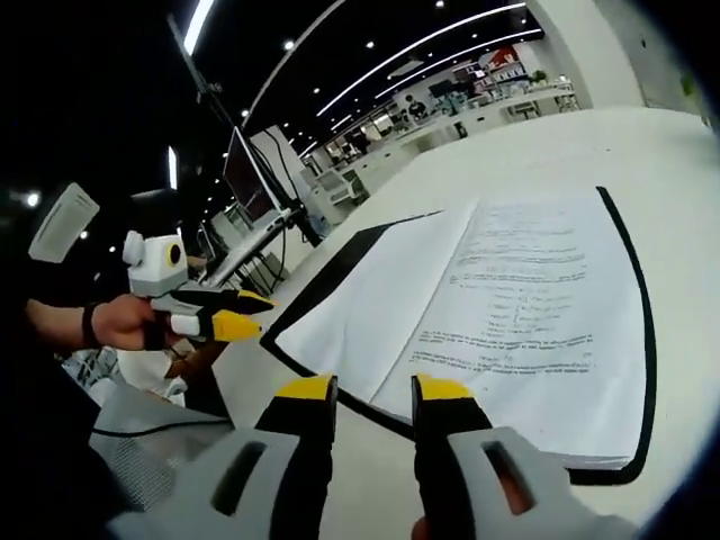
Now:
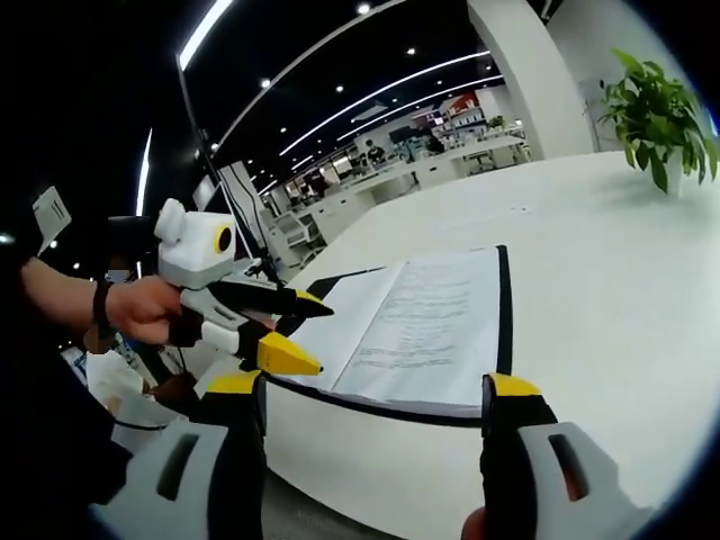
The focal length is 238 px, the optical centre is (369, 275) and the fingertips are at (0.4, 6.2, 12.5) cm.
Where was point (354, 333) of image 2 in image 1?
[414, 303]
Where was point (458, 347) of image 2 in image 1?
[594, 339]
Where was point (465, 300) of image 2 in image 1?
[580, 257]
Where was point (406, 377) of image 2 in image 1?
[511, 393]
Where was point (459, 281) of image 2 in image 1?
[561, 229]
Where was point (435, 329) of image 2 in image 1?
[546, 301]
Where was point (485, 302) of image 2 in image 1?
[611, 261]
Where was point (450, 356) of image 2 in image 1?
[583, 357]
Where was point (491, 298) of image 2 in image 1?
[615, 256]
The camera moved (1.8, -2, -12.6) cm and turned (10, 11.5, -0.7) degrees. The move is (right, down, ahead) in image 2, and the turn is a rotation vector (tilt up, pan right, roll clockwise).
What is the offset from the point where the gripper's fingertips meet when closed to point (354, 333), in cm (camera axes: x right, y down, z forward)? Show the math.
Match in image 1: (414, 303)
Lens distortion: too large to triangulate
Estimated depth ≈ 35.1 cm
Right of the camera = (x - centre x) × depth / focal length = (354 - 369) × 35.1 / 238 = -2.2 cm
Down from the camera = (y - centre y) × depth / focal length = (333 - 275) × 35.1 / 238 = 8.6 cm
From the fingertips = (right, down, depth) - fingertips = (-2.2, 8.6, 35.1) - (0.4, 6.2, 12.5) = (-2.6, 2.4, 22.6) cm
Between the fingers? no
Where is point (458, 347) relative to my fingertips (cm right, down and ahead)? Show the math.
Match in image 1: (594, 339)
Lens distortion: too large to triangulate
Estimated depth ≈ 23.6 cm
Right of the camera ≈ 9.7 cm
Down from the camera ≈ 7.7 cm
From the fingertips = (right, down, depth) - fingertips = (9.7, 7.7, 23.6) - (0.4, 6.2, 12.5) = (9.3, 1.5, 11.1) cm
Between the fingers? no
